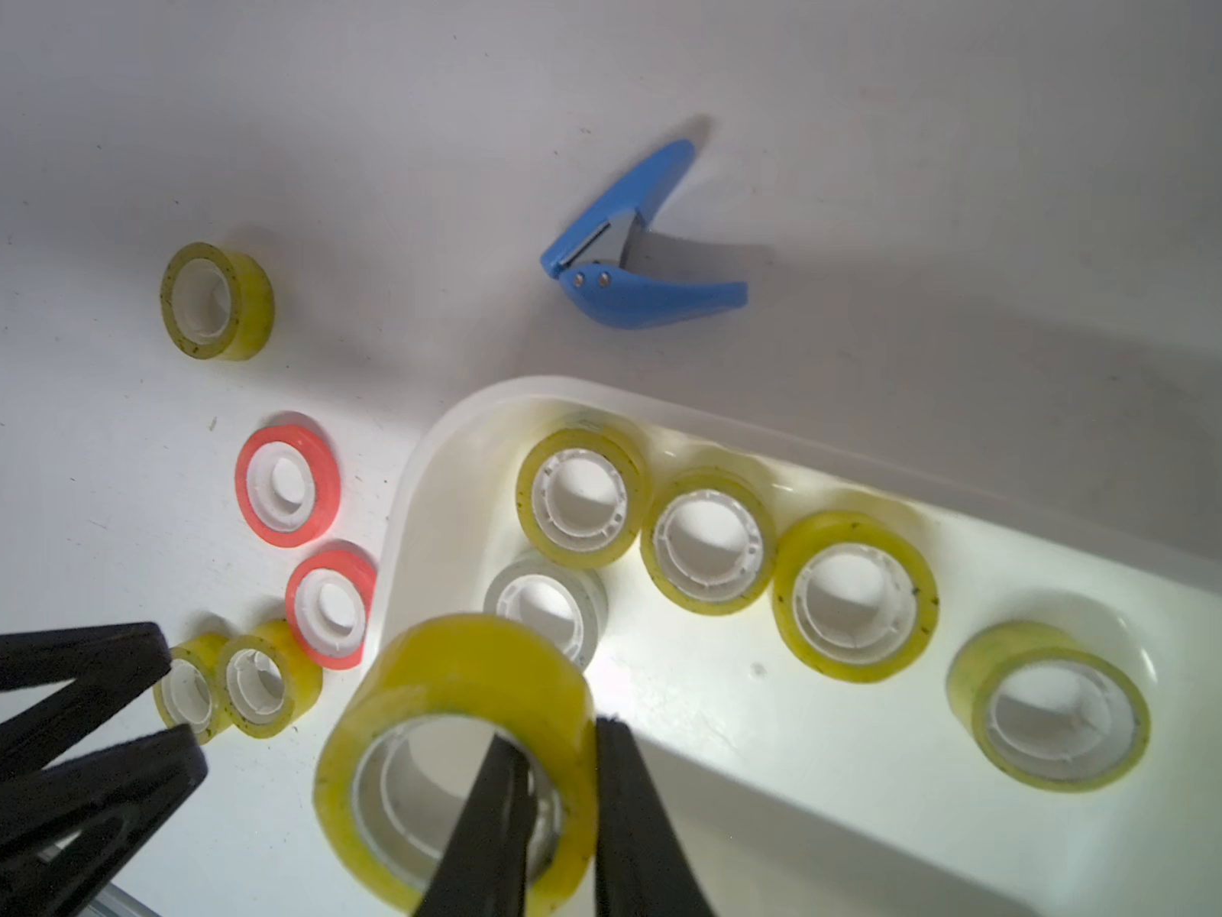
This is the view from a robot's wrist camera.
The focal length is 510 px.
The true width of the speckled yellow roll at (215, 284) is 2.0 in.
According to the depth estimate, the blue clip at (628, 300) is 6.8 in from the camera.
